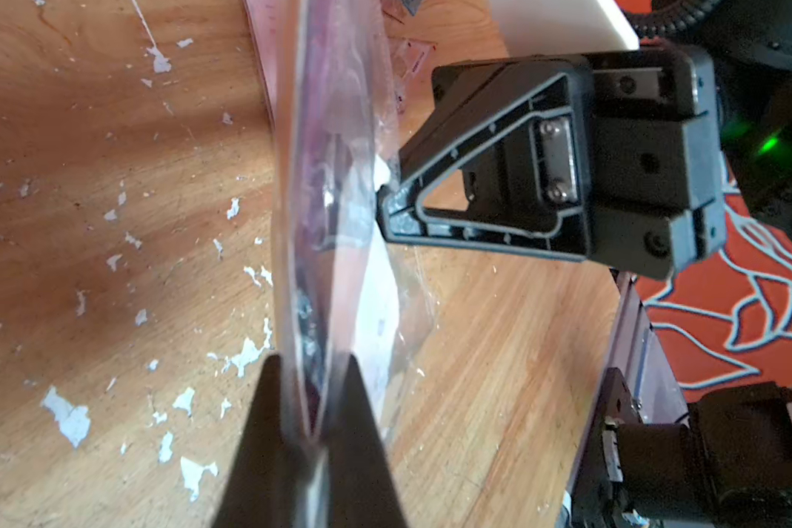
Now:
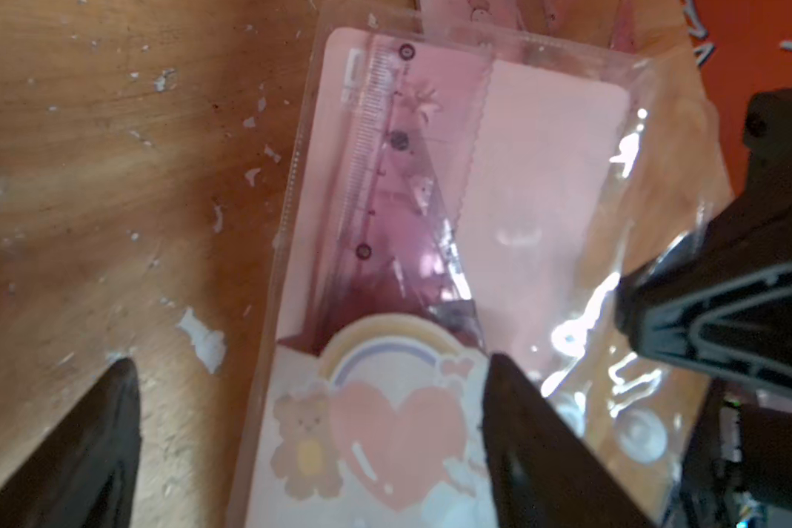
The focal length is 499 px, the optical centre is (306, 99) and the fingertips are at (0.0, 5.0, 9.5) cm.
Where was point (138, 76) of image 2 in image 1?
[2, 186]
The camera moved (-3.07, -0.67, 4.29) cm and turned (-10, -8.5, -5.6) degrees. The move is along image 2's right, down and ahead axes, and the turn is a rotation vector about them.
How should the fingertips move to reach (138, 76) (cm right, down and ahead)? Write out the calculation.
In image 1: (2, 186)
Lens distortion: small
Corrected for the turn = (2, 186) rotated by (10, 8.5, 5.6) degrees = (96, 71)
Shift in x = 96 - 138 = -42 px
Pixels from centre = 96 - 306 = -210 px
Depth = (focal length * move right - pixels from centre * move ahead) / shift = (499 * (-3.07) - (-210) * 4.29) / (-42) = (-1531.93 - (-900.9)) / (-42) = -631.03 / (-42) = 15.0 cm
Right of the camera = (x - centre x) * depth / focal length = (138 - 306) * 15.0 / 499 = -5.1 cm
Down from the camera = (y - centre y) * depth / focal length = (76 - 99) * 15.0 / 499 = -0.7 cm
From the fingertips = (right, down, depth) - fingertips = (-5.1, -0.7, 15.0) - (0.0, 5.0, 9.5) = (-5.1, -5.7, 5.5) cm
If I closed now, would that point be between the fingertips? no
